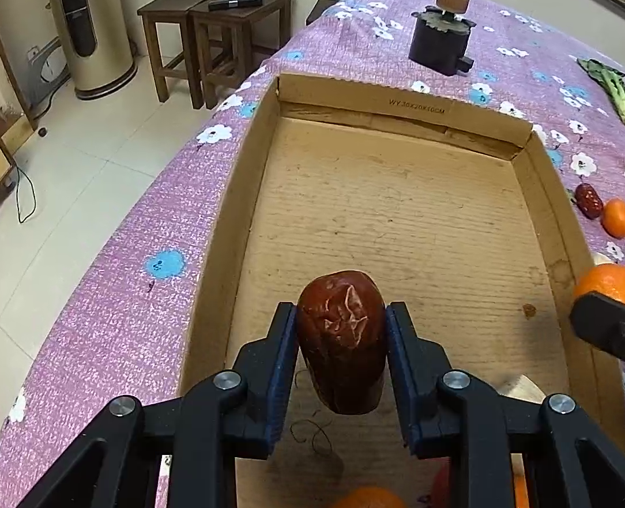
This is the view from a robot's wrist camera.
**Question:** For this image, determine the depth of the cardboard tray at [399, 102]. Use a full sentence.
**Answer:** The z-distance from the camera to the cardboard tray at [399, 102] is 228 millimetres.

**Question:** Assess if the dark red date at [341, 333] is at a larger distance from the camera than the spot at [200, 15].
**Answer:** No

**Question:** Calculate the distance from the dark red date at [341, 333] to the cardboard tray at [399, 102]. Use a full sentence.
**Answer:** The Euclidean distance from the dark red date at [341, 333] to the cardboard tray at [399, 102] measures 186 millimetres.

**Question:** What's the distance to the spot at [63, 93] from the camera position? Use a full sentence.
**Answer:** The picture puts the spot at [63, 93] at a depth of 1500 millimetres.

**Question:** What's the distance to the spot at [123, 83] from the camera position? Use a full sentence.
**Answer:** The spot at [123, 83] lies at roughly 1515 millimetres from the camera.

